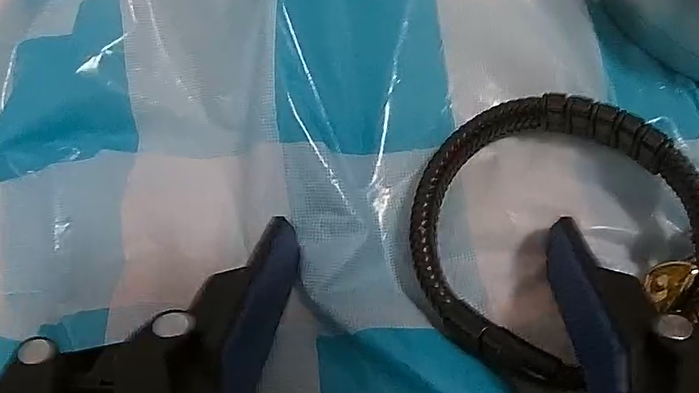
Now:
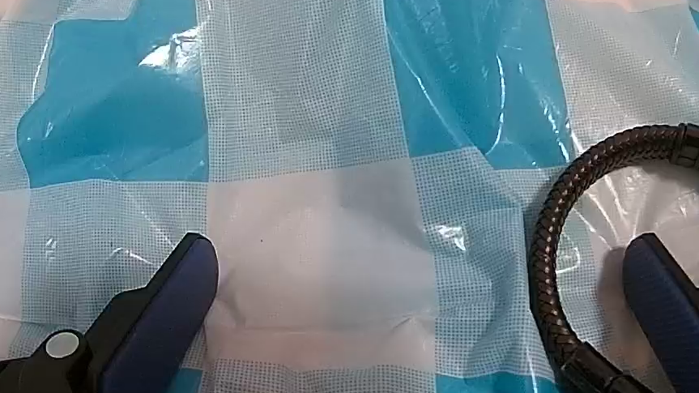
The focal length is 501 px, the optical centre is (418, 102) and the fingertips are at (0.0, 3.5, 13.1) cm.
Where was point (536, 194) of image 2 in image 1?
[415, 173]
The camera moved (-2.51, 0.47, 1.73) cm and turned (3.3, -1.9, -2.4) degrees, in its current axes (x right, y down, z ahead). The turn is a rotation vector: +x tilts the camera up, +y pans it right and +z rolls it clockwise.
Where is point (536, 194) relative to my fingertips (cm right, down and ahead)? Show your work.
In image 1: (415, 173)
Lens distortion: small
Corrected for the turn = (415, 173) rotated by (-3.3, 1.9, 2.4) degrees = (428, 203)
Shift in x = 428 - 536 = -108 px
Pixels from centre = 428 - 418 = 10 px
Depth = (focal length · move right - pixels from centre · move ahead) / shift = (501 · (-2.51) - 10 · 1.73) / (-108) = (-1257.51 - 17.3) / (-108) = -1274.81 / (-108) = 11.8 cm
Right of the camera = (x - centre x) · depth / focal length = (536 - 418) · 11.8 / 501 = 2.8 cm
Down from the camera = (y - centre y) · depth / focal length = (194 - 102) · 11.8 / 501 = 2.2 cm
From the fingertips = (right, down, depth) - fingertips = (2.8, 2.2, 11.8) - (0.0, 3.5, 13.1) = (2.8, -1.3, -1.3) cm
Between the fingers? maybe
